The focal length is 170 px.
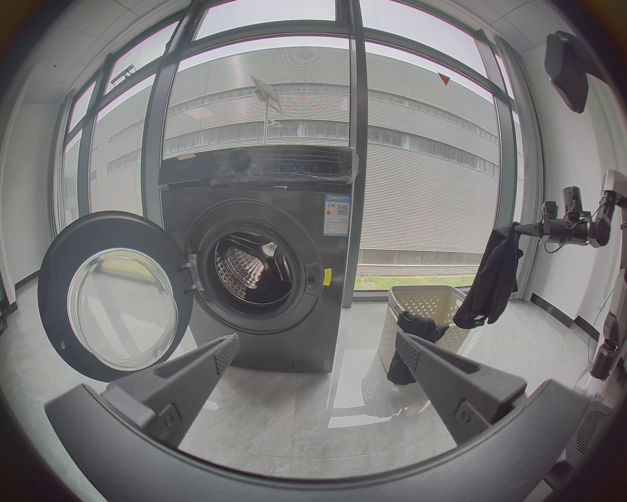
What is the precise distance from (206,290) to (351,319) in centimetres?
84.1

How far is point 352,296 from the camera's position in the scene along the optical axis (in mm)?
1187

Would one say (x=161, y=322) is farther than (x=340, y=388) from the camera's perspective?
No

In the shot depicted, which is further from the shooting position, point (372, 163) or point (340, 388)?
point (372, 163)

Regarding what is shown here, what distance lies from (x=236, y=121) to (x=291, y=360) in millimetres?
1395

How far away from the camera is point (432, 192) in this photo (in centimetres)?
102.5

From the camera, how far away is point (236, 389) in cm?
52.5

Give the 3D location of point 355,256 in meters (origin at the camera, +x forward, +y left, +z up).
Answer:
(1.021, -0.263, -0.034)

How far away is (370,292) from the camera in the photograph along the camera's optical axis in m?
1.234

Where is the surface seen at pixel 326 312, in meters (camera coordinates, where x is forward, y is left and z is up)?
(0.528, -0.045, -0.201)

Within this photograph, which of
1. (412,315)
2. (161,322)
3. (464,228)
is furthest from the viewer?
(464,228)

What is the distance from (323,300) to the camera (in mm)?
513

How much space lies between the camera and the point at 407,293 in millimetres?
716

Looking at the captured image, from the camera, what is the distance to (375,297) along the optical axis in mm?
1200

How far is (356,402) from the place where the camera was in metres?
0.504

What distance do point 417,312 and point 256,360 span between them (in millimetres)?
781

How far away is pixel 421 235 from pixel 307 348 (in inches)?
43.32
